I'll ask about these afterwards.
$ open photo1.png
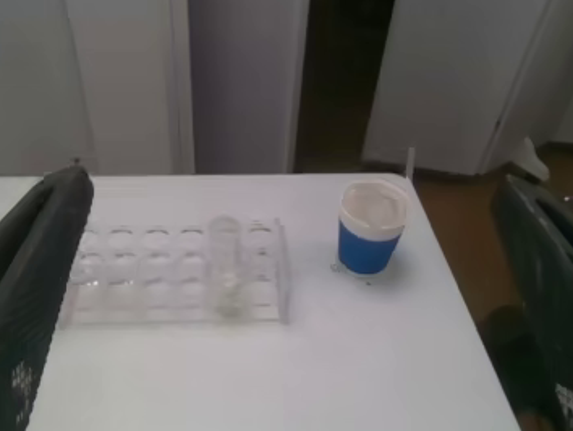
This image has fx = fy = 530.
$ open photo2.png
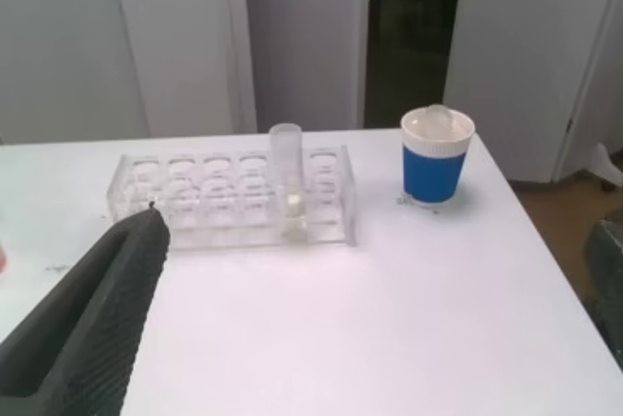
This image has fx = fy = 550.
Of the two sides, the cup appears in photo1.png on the right.
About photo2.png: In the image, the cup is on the right.
